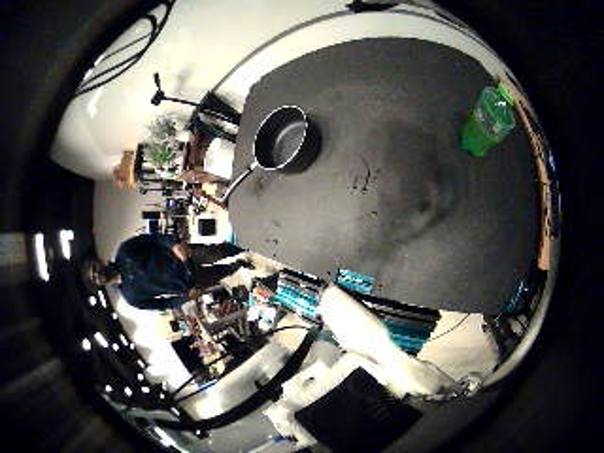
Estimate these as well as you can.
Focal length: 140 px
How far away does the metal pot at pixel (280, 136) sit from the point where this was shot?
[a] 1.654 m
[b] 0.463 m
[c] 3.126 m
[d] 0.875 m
[b] 0.463 m
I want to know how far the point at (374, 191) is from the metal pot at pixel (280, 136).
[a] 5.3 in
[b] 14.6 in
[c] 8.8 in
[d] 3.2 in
[b] 14.6 in
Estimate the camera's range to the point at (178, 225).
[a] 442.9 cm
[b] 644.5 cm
[a] 442.9 cm
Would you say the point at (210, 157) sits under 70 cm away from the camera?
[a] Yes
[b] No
[b] No
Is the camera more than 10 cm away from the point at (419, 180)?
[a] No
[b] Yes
[b] Yes
